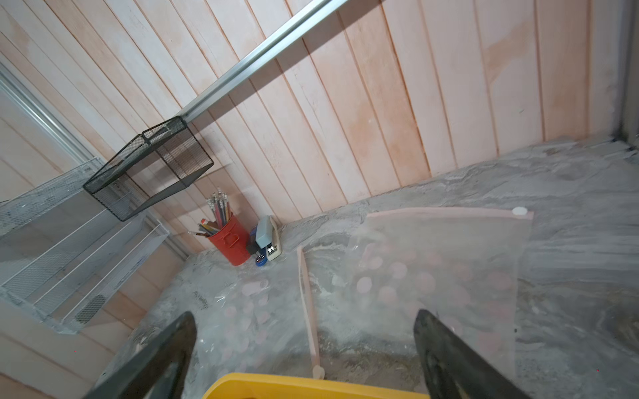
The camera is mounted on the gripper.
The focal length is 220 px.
[INFO] fingertip aim correction toward the yellow tray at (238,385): left: 90 millimetres, down: 250 millimetres
[INFO] the yellow tray along-axis offset from the jaw tips: 95 millimetres
